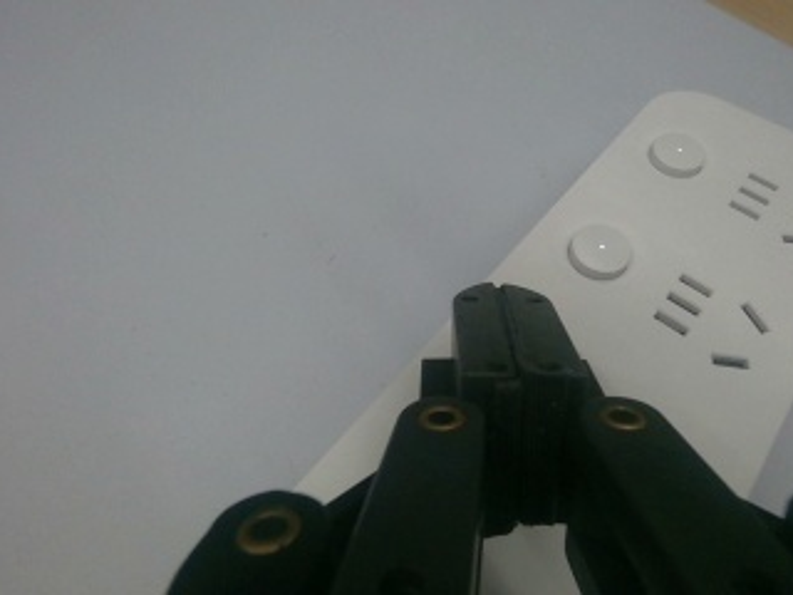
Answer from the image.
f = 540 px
For a two-finger grasp, how wide is the round switch at (x=600, y=249)? Give it in cm. Just the number. 1.5
Tell me how far it is between the round switch at (x=600, y=249) and the power strip at (x=692, y=254). Give it in cm. Just the number. 2.3
